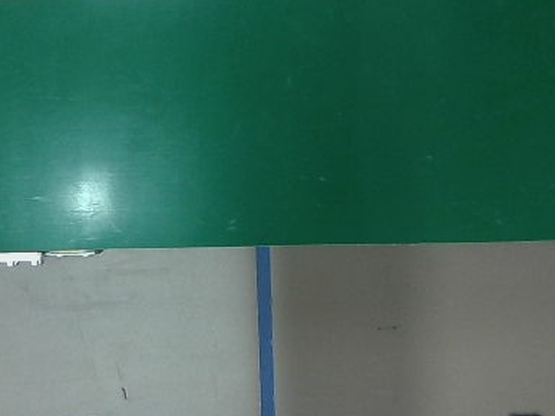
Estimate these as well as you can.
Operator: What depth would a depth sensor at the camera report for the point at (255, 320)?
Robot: 475 millimetres
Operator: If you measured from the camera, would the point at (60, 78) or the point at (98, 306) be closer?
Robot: the point at (60, 78)
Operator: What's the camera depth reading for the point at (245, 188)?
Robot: 394 millimetres
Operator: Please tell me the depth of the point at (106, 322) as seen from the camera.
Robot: 472 millimetres
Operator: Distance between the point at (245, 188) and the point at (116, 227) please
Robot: 81 millimetres
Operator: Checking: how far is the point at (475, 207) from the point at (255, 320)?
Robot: 173 millimetres
